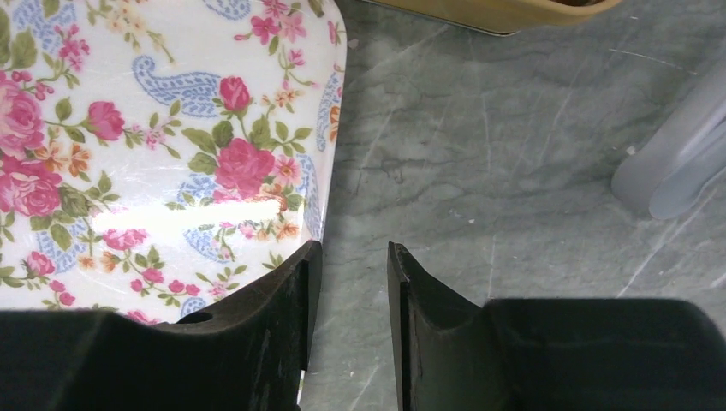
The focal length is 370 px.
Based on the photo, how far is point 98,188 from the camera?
160 millimetres

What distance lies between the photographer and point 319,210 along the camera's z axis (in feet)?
0.526

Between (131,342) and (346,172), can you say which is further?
(346,172)

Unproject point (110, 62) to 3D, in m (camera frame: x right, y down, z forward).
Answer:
(-0.101, -0.055, 0.143)

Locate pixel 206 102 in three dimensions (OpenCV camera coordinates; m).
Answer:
(-0.066, -0.041, 0.150)

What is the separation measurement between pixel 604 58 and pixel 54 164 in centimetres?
23.7

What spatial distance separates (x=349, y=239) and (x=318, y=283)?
0.134ft

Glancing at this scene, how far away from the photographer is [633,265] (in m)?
0.191

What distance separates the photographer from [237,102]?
0.151 metres

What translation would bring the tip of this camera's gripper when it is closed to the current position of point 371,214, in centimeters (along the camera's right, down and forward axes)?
(0.7, -1.4, 2.6)

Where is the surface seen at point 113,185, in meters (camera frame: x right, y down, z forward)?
(-0.111, -0.008, 0.160)

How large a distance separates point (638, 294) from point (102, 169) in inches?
10.62

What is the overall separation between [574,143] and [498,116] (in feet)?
0.126

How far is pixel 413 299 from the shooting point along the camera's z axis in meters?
0.086

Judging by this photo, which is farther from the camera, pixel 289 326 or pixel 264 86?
pixel 264 86

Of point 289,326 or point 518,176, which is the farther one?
point 518,176

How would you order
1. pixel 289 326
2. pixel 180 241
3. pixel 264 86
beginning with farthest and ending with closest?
pixel 180 241
pixel 264 86
pixel 289 326

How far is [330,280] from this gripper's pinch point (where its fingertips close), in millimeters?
44

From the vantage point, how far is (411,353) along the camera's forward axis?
0.069 metres

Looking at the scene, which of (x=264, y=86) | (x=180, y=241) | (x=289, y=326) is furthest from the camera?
(x=180, y=241)

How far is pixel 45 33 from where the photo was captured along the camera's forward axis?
0.457ft

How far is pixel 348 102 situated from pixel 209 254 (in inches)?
3.77

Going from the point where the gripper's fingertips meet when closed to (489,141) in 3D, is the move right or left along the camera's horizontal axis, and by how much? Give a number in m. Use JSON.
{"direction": "right", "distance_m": 0.059}

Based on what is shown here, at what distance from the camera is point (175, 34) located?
142 millimetres

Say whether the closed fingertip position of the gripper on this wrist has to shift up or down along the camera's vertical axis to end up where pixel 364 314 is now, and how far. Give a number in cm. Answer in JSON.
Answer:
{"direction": "down", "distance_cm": 3.9}

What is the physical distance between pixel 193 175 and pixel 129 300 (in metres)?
0.075

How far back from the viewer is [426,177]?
0.170 meters
